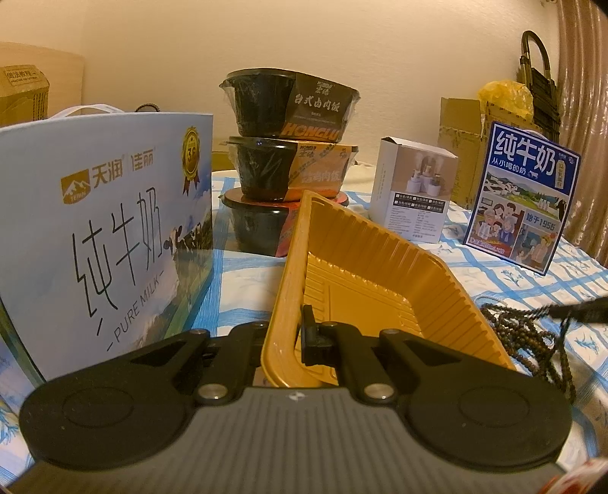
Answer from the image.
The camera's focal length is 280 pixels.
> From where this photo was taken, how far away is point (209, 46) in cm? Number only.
95.9
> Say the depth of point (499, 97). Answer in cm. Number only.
99.7
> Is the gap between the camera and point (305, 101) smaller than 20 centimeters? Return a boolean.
false
